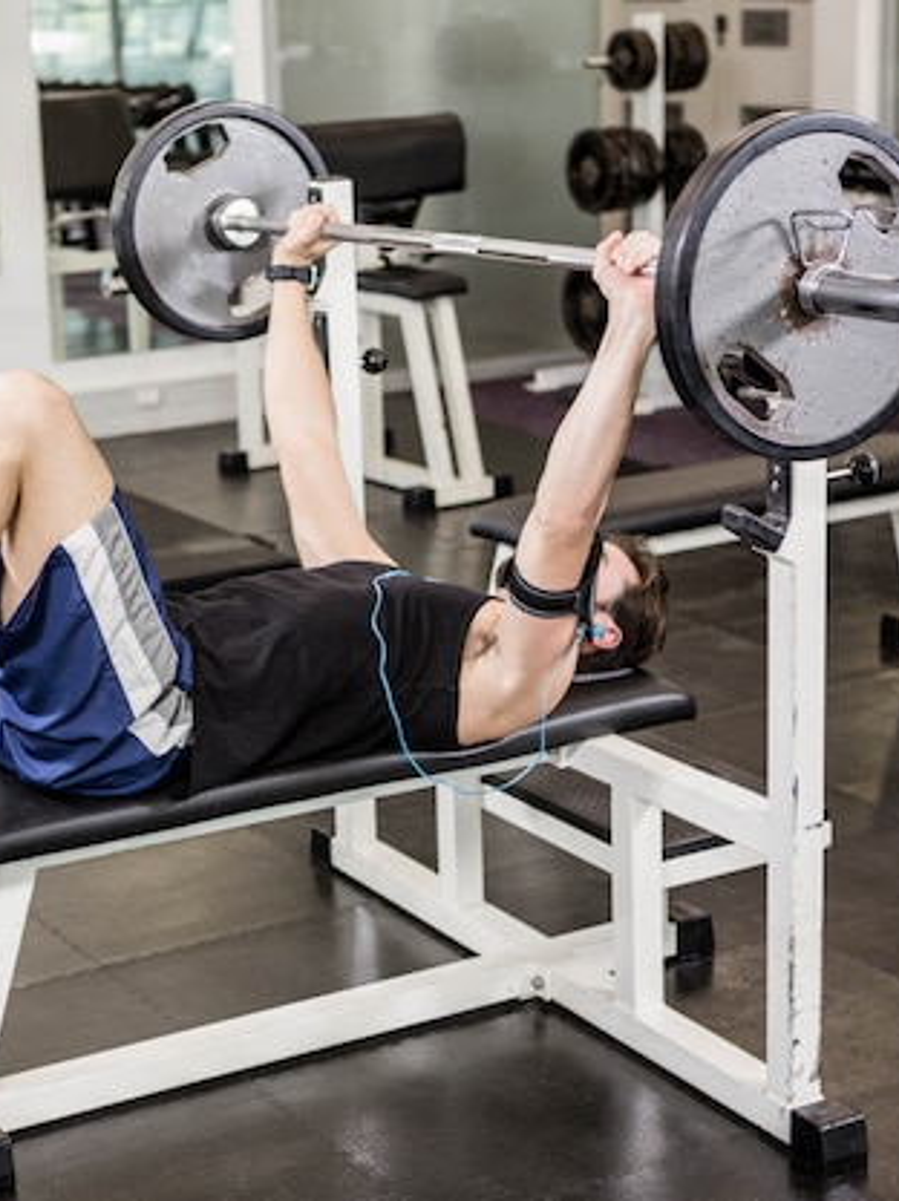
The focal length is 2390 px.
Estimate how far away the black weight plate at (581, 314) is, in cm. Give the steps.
Opposite edges: (586, 271), (586, 356)
True span ≈ 23.3 cm
Span in the image = 356 - 271 = 85 px
Distance = focal length × true span / span in the image = 2390 × 23.3 / 85 = 655.1 cm
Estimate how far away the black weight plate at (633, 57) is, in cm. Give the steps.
Opposite edges: (629, 28), (629, 92)
True span ≈ 16.6 cm
Span in the image = 92 - 28 = 64 px
Distance = focal length × true span / span in the image = 2390 × 16.6 / 64 = 619.9 cm
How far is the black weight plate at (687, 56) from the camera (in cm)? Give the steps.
Opposite edges: (687, 20), (687, 92)
True span ≈ 18.8 cm
Span in the image = 92 - 20 = 72 px
Distance = focal length × true span / span in the image = 2390 × 18.8 / 72 = 624.1 cm
